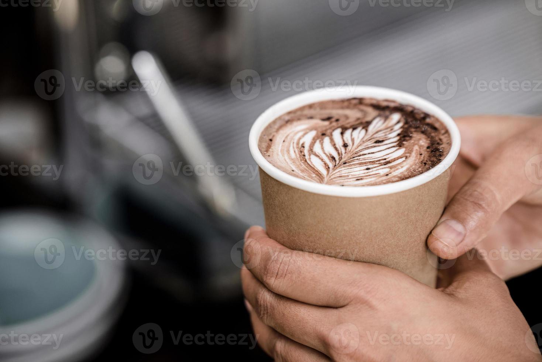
quick check: the paper coffee cup seen at (357, 208) or pixel (515, 237) closer to cam?

The paper coffee cup seen at (357, 208)

What's the camera's distance to pixel (537, 136)?

391 mm

What's the distance from my viewpoint to pixel (312, 210)?

311 mm

How far is pixel (489, 303) from where the picture was taken?

343 mm

Quick check: how far is pixel (537, 136) from the paper coffee cup seen at (357, 208)?

135 mm

